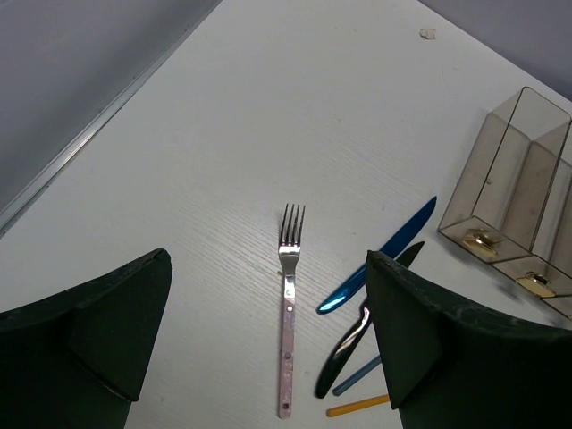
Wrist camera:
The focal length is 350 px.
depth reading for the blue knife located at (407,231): 426 millimeters.
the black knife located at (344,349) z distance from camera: 371 millimeters.
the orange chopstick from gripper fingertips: 283 millimeters.
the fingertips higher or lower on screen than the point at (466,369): Higher.
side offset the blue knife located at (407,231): Right by 161 millimeters.
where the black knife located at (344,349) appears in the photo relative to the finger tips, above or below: Below.
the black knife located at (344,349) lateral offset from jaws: Right by 74 millimeters.
